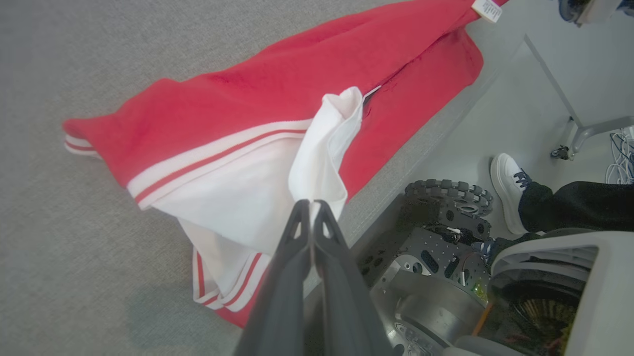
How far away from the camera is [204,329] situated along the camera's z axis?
0.581 ft

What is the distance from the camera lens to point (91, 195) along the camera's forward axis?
15.5 cm

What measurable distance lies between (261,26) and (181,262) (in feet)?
0.72

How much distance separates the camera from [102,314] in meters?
0.15

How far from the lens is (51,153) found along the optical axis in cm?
14.8

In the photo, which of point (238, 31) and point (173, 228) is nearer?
point (173, 228)

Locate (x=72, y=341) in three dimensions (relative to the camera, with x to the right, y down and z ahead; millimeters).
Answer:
(-156, 97, 142)

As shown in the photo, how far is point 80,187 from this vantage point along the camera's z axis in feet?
0.50

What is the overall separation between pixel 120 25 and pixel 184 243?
17.5cm

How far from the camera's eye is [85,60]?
16.3cm

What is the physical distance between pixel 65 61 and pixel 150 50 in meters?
0.06

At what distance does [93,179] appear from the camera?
156 millimetres

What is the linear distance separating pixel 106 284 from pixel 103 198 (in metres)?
0.06

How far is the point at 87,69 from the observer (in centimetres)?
16.2

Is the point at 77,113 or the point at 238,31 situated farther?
the point at 238,31

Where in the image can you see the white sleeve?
[322, 148]

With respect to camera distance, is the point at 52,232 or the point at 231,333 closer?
the point at 52,232

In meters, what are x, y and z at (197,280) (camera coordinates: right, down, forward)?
(-0.086, 0.066, 0.172)
